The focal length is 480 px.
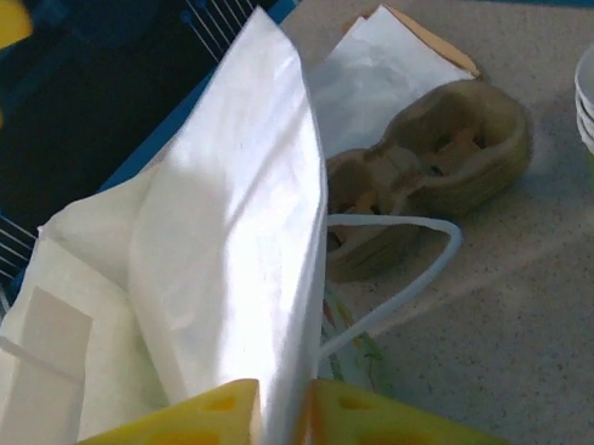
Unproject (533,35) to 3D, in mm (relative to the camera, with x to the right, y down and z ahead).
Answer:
(261, -206, 533)

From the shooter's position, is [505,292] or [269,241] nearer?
[269,241]

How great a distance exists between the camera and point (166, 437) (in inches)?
2.73

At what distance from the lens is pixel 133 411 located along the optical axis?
252 mm

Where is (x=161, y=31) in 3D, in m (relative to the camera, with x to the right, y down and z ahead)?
(-0.218, -0.308, 0.755)

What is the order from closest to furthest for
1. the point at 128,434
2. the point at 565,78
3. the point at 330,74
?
the point at 128,434
the point at 565,78
the point at 330,74

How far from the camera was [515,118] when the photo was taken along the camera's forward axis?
383 millimetres

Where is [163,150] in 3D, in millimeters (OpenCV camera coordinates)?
(-212, -115, 750)

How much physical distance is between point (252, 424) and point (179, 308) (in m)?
0.123

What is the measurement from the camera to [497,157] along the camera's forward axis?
0.371 meters

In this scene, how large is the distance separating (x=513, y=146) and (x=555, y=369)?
0.166m

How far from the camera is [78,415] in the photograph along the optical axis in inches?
8.82

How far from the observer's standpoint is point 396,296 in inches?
16.44

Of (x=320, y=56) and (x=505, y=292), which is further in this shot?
(x=320, y=56)

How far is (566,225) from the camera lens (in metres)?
0.399

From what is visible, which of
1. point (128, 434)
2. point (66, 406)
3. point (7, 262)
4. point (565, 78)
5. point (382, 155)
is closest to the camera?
point (128, 434)

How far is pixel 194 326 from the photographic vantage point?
0.574 feet

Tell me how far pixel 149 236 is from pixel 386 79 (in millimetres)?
400

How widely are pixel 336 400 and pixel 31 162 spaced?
0.757 metres

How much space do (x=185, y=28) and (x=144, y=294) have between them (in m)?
0.665

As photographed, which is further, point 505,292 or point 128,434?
point 505,292

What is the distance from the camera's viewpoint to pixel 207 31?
807 mm

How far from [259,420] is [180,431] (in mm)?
13
